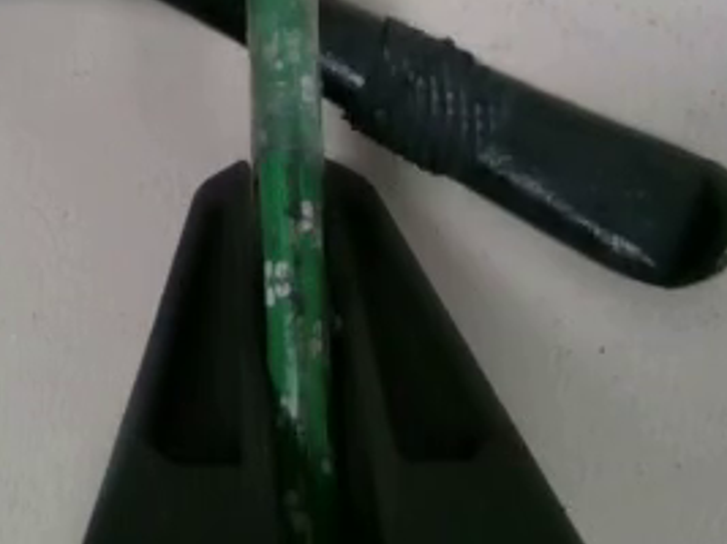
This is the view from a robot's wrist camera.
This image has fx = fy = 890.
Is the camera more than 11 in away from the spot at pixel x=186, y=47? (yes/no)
no
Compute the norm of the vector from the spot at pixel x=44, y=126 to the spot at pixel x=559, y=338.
3.2 in
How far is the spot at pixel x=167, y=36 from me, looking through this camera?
5.0 in
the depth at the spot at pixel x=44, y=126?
5.0 in
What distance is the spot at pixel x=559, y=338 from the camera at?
5.3 in
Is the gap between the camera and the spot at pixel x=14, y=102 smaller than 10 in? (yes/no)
yes
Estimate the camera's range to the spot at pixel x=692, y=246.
4.7 in
